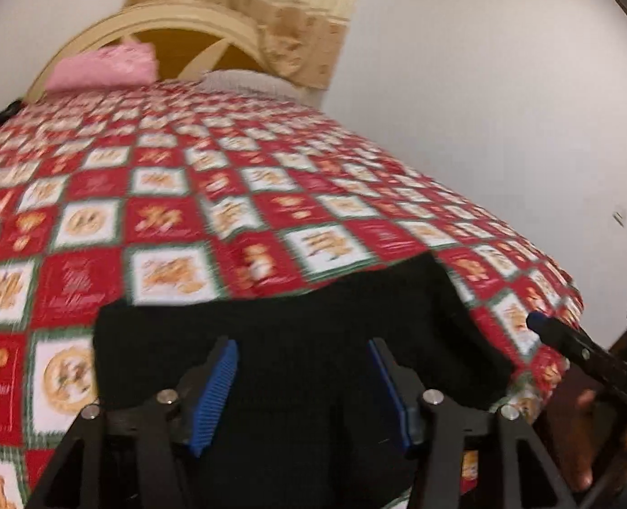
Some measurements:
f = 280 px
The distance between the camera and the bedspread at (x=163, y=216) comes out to 0.293 m.
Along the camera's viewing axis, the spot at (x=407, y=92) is 1.630 m out.
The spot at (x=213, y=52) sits 1.274 m from the camera.
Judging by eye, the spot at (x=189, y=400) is 0.070 m from the camera.
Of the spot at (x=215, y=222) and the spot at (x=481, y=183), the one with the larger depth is the spot at (x=481, y=183).
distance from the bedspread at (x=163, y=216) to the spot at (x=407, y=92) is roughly 1.920 m
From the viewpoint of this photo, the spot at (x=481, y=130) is 1.283 m away.
